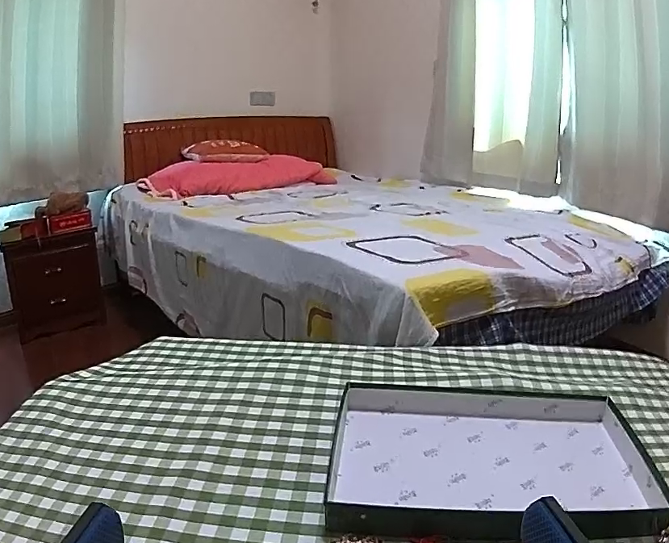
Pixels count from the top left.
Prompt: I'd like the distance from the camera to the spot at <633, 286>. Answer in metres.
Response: ~1.469 m

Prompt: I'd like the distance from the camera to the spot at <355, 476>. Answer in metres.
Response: ~0.449 m

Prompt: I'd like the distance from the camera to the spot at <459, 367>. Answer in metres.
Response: ~0.714 m

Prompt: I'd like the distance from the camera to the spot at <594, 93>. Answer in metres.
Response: ~1.752 m

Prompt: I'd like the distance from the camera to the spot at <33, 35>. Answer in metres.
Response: ~1.965 m

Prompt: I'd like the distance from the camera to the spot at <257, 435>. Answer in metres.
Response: ~0.519 m

